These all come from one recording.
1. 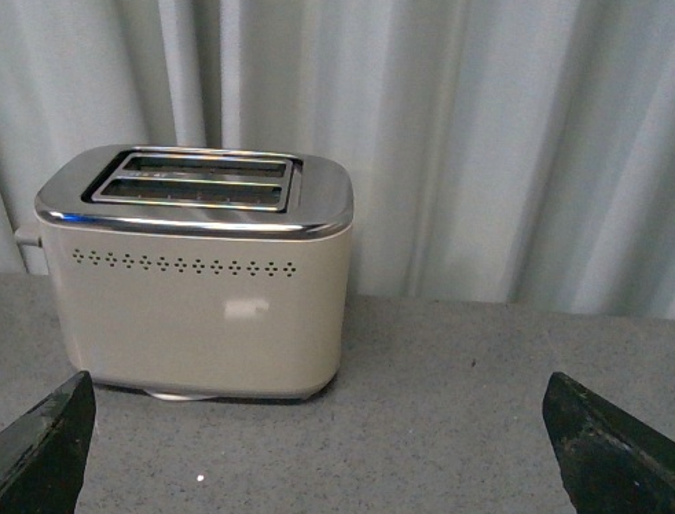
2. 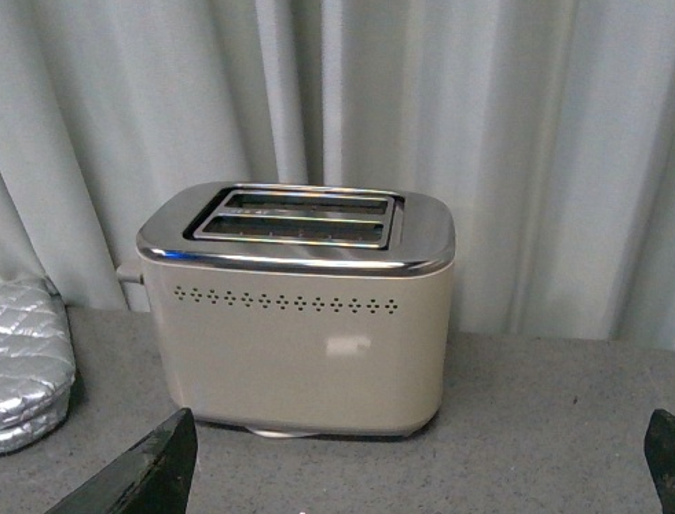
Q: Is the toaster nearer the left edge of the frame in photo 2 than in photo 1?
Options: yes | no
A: no
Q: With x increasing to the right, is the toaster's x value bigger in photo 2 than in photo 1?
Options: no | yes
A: yes
